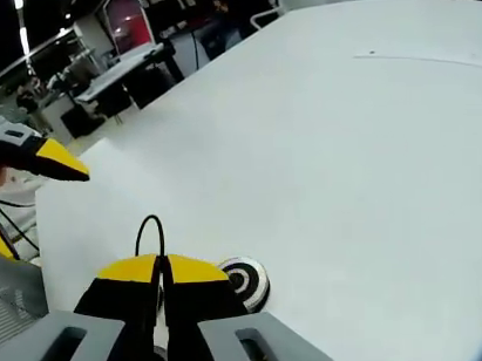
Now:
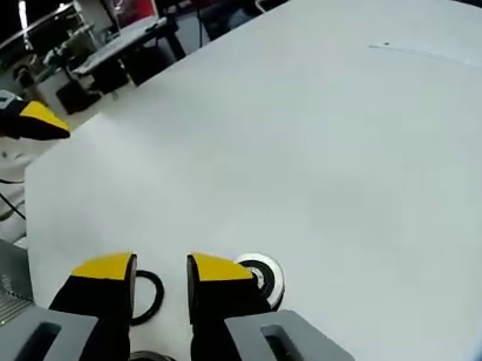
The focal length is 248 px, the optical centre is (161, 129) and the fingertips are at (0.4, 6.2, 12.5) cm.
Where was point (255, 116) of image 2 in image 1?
[248, 134]
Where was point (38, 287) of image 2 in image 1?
[54, 301]
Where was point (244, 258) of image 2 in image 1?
[231, 261]
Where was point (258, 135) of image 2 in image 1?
[250, 151]
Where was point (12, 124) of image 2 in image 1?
[30, 162]
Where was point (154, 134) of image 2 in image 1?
[157, 155]
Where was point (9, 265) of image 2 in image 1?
[23, 283]
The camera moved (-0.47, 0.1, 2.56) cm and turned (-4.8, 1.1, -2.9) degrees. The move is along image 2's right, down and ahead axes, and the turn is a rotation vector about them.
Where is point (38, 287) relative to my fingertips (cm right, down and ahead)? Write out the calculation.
Match in image 1: (54, 301)
Lens distortion: too large to triangulate
Estimated depth ~ 19.0 cm
Right of the camera ~ -12.4 cm
Down from the camera ~ 16.0 cm
Offset = (right, down, depth) - fingertips = (-12.4, 16.0, 19.0) - (0.4, 6.2, 12.5) = (-12.8, 9.8, 6.5) cm
Would closing now pinch that exact spot? no
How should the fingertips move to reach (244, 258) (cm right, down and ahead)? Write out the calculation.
Match in image 1: (231, 261)
Lens distortion: too large to triangulate
Estimated depth ~ 13.1 cm
Right of the camera ~ 5.1 cm
Down from the camera ~ 7.9 cm
Offset = (right, down, depth) - fingertips = (5.1, 7.9, 13.1) - (0.4, 6.2, 12.5) = (4.7, 1.7, 0.6) cm
Would closing now pinch that exact spot? maybe
